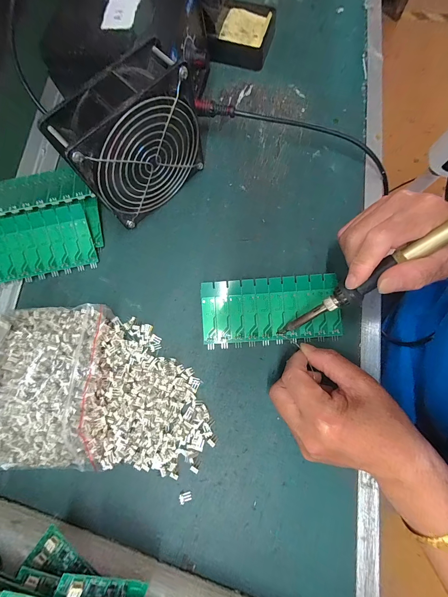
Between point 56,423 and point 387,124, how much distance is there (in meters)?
1.584

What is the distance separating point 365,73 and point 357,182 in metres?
0.156

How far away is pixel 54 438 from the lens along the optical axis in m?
0.230

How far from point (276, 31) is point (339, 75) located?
0.098 meters

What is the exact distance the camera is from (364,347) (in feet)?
0.883

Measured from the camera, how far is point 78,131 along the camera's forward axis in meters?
0.210

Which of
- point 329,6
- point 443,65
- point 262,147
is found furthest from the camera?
point 443,65

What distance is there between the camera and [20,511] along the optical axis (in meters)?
0.239

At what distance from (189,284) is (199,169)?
13.8 centimetres

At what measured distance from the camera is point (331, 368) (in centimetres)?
22.2

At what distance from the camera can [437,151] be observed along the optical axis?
23.82 inches

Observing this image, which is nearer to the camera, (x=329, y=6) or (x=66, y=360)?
(x=66, y=360)

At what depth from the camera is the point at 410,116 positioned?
1.201m

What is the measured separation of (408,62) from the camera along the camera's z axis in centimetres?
122.0

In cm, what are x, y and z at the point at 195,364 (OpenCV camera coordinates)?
(-2.9, 6.7, 27.1)

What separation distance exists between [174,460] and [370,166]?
0.375m

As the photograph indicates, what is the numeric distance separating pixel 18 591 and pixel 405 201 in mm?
380

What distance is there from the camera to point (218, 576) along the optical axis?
232 millimetres

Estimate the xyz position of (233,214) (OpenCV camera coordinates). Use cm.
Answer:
(1.0, -9.7, 30.7)

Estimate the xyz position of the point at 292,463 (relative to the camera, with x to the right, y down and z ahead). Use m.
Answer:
(0.064, 0.155, 0.250)

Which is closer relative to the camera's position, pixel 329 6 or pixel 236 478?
pixel 236 478

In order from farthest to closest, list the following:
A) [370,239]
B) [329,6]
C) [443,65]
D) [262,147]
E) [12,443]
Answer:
[443,65], [329,6], [262,147], [12,443], [370,239]
